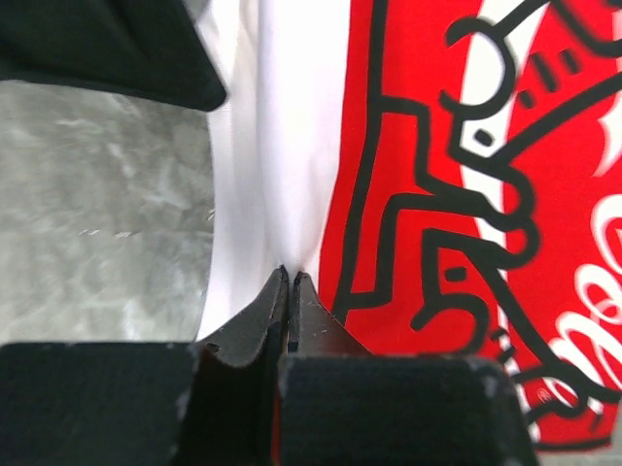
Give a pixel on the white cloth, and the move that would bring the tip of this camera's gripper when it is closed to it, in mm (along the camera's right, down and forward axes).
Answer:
[262, 146], offset (-15, -57, 19)

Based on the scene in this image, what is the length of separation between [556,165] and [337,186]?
0.349ft

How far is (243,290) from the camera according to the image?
0.609 ft

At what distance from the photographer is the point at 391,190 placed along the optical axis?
0.605ft

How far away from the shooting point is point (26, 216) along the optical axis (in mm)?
181

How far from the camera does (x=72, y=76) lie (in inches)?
4.94

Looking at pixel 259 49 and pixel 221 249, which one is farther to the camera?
pixel 221 249

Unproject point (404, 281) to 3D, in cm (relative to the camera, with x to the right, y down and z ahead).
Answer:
(4.8, 2.3, 19.1)

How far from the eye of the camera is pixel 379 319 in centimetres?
19.3

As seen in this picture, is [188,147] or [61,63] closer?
[61,63]

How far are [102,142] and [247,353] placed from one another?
0.153 metres

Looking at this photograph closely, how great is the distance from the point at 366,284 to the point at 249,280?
0.058m

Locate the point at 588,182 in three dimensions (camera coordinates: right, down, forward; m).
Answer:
(0.135, -0.026, 0.182)

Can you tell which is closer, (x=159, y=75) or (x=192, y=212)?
(x=159, y=75)

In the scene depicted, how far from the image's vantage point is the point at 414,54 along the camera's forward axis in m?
0.173

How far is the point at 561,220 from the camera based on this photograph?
0.612 ft

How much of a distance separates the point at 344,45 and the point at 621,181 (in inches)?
5.79

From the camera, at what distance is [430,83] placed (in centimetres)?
17.6
